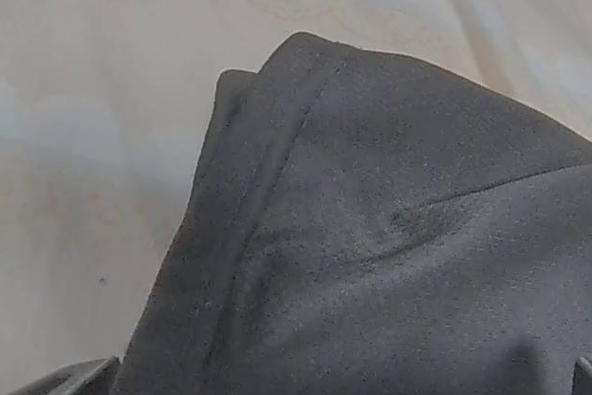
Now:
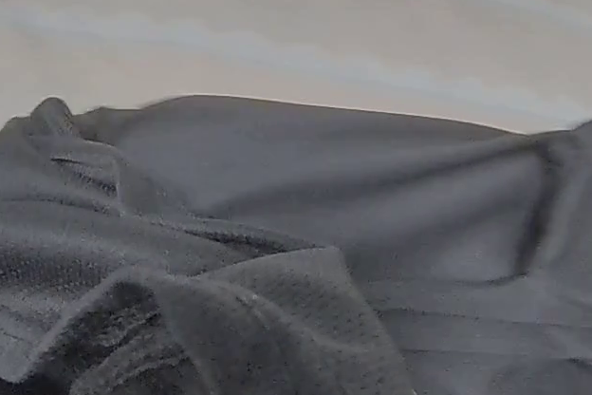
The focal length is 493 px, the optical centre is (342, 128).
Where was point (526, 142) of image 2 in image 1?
out of view
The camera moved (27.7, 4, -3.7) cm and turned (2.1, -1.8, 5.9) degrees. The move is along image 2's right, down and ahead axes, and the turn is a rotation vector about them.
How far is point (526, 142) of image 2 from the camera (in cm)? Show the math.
In image 1: out of view, so can't triangulate
Depth: about 21.4 cm
